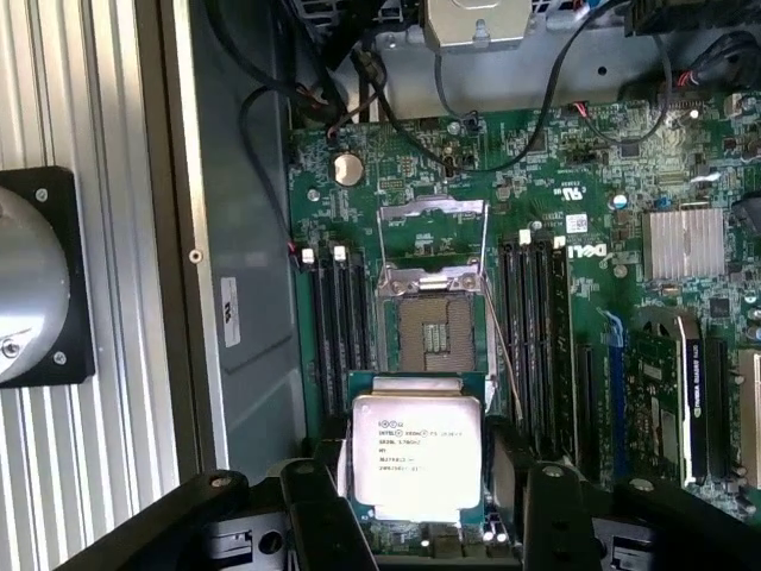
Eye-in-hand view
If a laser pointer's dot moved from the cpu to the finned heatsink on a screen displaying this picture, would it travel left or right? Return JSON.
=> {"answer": "right"}
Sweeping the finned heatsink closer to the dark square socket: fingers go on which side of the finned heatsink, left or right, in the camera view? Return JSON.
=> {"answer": "right"}
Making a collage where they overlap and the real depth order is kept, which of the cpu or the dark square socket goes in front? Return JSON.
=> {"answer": "the cpu"}
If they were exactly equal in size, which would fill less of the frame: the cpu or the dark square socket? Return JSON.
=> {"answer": "the dark square socket"}
